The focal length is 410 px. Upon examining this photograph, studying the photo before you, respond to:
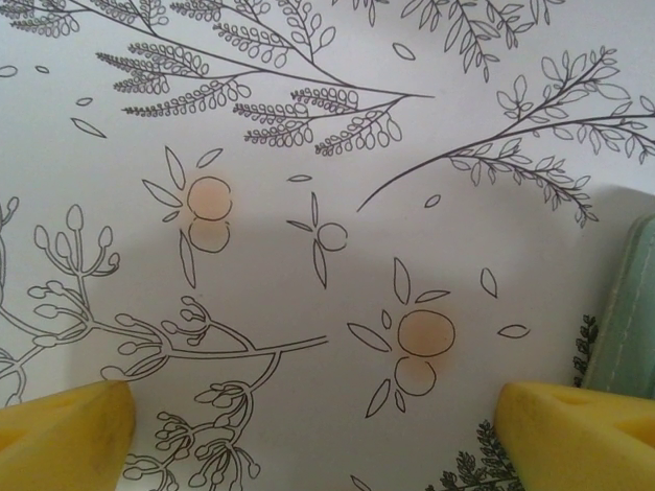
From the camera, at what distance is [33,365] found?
0.317 ft

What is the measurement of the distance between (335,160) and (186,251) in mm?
40

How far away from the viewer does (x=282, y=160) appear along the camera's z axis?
0.303ft

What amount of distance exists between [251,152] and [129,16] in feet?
0.14

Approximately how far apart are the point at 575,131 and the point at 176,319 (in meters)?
0.10

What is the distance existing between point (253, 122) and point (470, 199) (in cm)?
5.2

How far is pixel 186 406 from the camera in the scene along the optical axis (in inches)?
3.74

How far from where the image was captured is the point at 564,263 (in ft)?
0.29

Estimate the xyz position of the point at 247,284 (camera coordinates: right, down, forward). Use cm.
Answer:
(-1.8, 0.9, 9.4)

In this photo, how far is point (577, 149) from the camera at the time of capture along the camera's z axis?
0.09 metres

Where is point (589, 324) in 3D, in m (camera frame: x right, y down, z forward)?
(0.058, 0.018, 0.090)

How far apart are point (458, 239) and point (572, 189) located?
28 millimetres

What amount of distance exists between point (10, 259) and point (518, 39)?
128mm

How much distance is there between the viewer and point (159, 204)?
3.71 inches

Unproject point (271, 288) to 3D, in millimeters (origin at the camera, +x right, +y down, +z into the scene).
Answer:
(-13, 10, 93)

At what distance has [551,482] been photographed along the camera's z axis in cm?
7.6

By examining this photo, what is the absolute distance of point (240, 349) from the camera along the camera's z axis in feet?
0.31

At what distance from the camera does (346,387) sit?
9.3 centimetres
